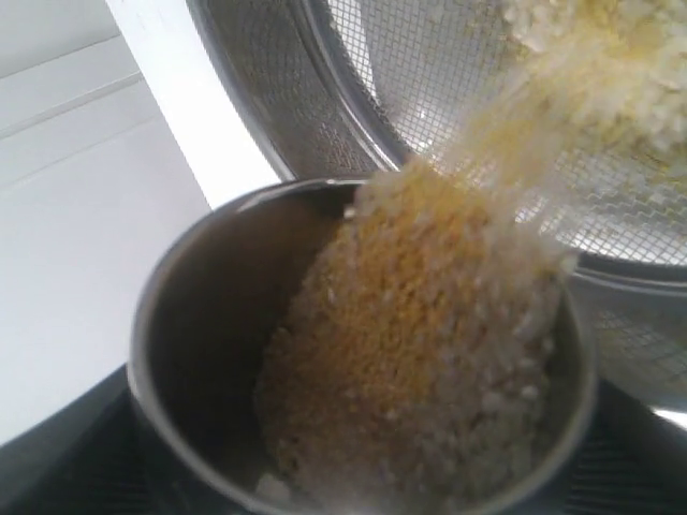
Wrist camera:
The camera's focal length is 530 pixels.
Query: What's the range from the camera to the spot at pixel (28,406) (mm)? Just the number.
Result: 755
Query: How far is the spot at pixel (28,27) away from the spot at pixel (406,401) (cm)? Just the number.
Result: 81.1
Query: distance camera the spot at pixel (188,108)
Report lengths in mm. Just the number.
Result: 355
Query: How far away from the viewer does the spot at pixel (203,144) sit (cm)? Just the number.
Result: 36.8
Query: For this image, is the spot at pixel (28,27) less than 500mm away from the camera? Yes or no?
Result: No
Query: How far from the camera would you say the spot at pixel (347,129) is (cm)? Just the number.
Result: 18.8
